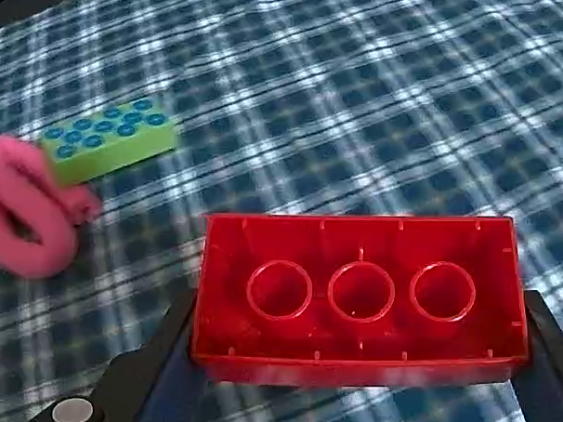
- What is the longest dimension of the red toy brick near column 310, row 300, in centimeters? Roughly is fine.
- 6 centimetres
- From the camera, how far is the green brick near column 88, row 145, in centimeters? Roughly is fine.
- 23 centimetres
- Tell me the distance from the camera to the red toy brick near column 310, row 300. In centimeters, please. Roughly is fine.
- 11 centimetres
